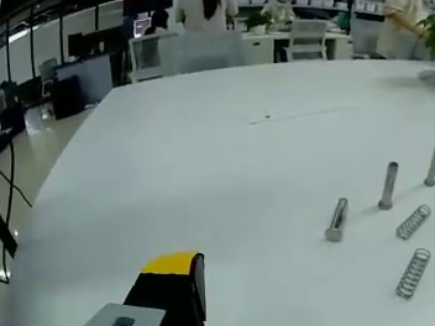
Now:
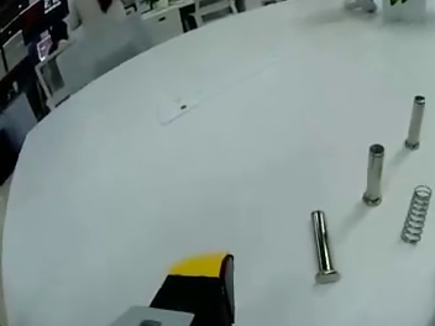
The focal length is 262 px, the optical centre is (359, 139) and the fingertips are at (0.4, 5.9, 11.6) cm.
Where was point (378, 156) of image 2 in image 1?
[393, 168]
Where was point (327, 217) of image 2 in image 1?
[349, 205]
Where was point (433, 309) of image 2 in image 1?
[397, 283]
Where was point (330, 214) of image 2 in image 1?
[351, 205]
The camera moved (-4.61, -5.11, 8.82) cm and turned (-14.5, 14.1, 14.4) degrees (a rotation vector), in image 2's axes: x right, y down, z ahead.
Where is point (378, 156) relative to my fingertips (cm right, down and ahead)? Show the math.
Same point in image 1: (393, 168)
Lens distortion: small
With the camera's turn undone = (393, 168) rotated by (14.5, -14.1, -14.4) degrees = (326, 100)
Shift in y = 100 - 156 = -56 px
Pixels from centre = 100 - 139 = -39 px
Depth = (focal length * move down - pixels from centre * move ahead) / shift = (262 * (-5.11) - (-39) * 8.82) / (-56) = (-1338.82 - (-343.98)) / (-56) = -994.84 / (-56) = 17.8 cm
Right of the camera = (x - centre x) * depth / focal length = (378 - 359) * 17.8 / 262 = 1.3 cm
Down from the camera = (y - centre y) * depth / focal length = (156 - 139) * 17.8 / 262 = 1.2 cm
From the fingertips = (right, down, depth) - fingertips = (1.3, 1.2, 17.8) - (0.4, 5.9, 11.6) = (0.9, -4.7, 6.2) cm
Is that point where the fingertips would close? no
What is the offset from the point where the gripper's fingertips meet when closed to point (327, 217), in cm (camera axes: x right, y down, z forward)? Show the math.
Same point in image 1: (349, 205)
Lens distortion: small
With the camera's turn undone = (349, 205) rotated by (14.5, -14.1, -14.4) degrees = (293, 147)
Shift in y = 147 - 217 = -70 px
Pixels from centre = 147 - 139 = 8 px
Depth = (focal length * move down - pixels from centre * move ahead) / shift = (262 * (-5.11) - 8 * 8.82) / (-70) = (-1338.82 - 70.56) / (-70) = -1409.38 / (-70) = 20.1 cm
Right of the camera: about -2.5 cm
Down from the camera: about 6.2 cm
From the fingertips = (right, down, depth) - fingertips = (-2.5, 6.2, 20.1) - (0.4, 5.9, 11.6) = (-2.9, 0.3, 8.5) cm
Is that point where the fingertips would close? no
